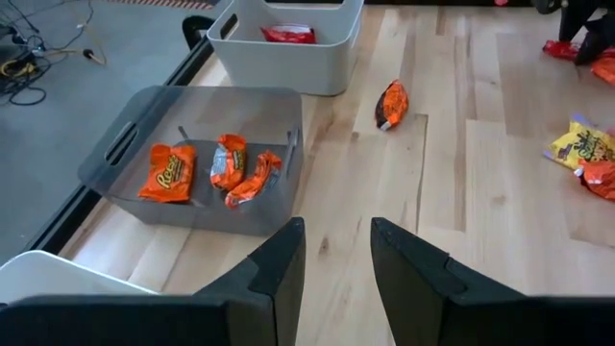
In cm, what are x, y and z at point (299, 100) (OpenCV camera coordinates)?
(-1.1, -7.5, 31.0)

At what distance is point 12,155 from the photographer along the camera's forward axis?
5.826ft

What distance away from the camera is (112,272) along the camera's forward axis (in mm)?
309

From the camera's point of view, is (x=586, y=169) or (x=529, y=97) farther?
(x=529, y=97)

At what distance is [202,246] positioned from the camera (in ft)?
1.032

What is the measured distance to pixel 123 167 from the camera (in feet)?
1.096

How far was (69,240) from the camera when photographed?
337mm

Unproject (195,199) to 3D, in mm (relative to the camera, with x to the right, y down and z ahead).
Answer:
(-129, 26, 349)

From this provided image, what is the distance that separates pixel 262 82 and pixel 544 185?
357 mm

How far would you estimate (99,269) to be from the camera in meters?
0.313

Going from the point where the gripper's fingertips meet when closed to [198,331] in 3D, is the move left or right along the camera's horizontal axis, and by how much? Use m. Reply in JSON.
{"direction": "left", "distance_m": 0.023}

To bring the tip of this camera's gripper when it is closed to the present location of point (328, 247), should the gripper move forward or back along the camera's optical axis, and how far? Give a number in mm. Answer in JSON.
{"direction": "forward", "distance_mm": 190}

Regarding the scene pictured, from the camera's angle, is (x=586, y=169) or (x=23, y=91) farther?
(x=23, y=91)

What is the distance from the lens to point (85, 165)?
0.293 m

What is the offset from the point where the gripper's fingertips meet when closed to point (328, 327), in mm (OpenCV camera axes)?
(5, 106, 148)

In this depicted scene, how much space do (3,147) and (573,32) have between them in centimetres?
258.8

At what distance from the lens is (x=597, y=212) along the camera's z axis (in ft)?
0.942

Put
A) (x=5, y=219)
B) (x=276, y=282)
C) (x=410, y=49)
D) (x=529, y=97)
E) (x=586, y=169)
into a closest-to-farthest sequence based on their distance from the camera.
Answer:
(x=276, y=282) < (x=586, y=169) < (x=529, y=97) < (x=410, y=49) < (x=5, y=219)

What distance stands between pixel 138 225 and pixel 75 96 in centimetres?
228.2

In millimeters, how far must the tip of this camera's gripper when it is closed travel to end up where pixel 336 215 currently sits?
210

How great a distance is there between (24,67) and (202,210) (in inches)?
117.92

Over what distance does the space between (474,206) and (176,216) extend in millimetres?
294

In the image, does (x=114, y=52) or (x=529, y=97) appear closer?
(x=529, y=97)

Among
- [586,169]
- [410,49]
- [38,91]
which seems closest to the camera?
[586,169]

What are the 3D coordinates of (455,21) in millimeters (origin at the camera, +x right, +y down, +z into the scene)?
(236, -252, 502)

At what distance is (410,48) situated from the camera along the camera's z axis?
0.472 meters

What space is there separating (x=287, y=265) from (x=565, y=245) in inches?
12.24
